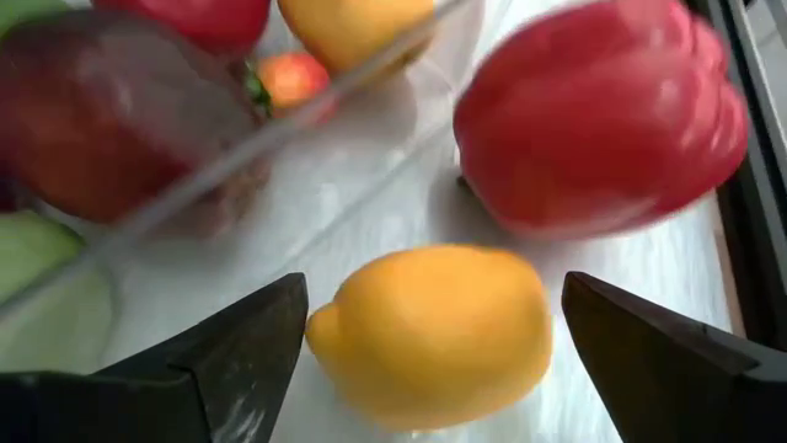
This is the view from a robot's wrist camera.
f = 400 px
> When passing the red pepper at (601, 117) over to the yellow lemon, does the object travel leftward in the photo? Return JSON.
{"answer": "yes"}
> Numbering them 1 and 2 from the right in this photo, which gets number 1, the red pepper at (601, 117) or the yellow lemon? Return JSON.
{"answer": "the red pepper"}
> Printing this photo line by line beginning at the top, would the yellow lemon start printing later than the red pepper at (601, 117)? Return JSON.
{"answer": "yes"}
